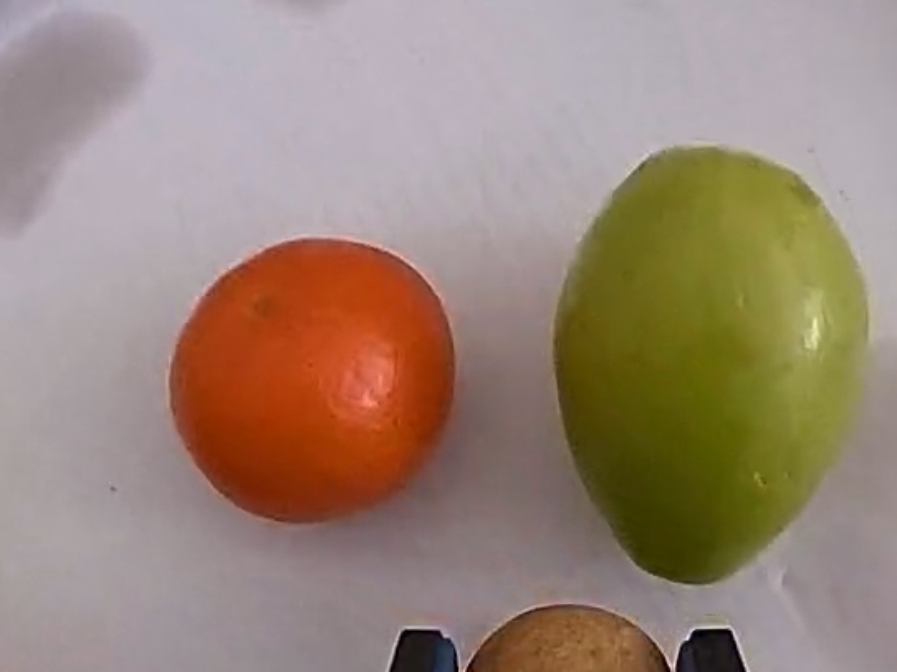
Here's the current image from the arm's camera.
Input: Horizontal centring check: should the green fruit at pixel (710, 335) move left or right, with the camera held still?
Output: left
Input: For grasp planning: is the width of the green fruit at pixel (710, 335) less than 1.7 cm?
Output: no
